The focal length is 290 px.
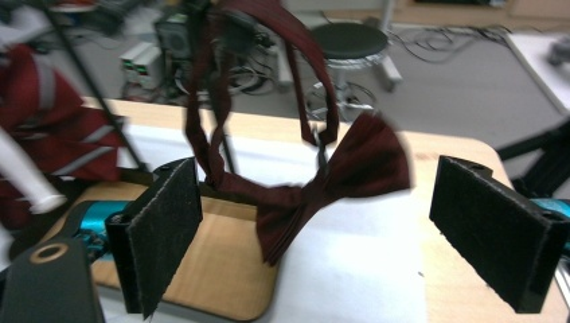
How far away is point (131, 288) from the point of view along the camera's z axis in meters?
0.061

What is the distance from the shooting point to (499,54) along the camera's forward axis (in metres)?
1.846

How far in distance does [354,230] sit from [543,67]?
2050mm

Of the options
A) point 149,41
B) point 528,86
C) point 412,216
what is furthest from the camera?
point 149,41

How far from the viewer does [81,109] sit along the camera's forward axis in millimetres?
235

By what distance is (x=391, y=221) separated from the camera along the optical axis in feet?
0.834

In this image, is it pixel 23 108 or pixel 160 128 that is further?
pixel 160 128

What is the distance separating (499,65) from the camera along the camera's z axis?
1757 mm

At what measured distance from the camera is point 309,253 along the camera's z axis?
0.770ft

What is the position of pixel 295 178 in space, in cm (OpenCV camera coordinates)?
(1.0, 1.7, 29.1)

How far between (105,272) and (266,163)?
0.549 feet

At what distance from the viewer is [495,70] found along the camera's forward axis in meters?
1.708

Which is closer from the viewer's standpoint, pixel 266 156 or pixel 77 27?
pixel 266 156

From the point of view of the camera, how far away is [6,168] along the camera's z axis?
185mm

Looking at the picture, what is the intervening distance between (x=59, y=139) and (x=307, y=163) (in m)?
0.216

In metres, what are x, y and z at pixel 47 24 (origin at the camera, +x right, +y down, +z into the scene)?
(-0.134, -0.077, 0.164)

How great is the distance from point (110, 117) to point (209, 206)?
0.103 m
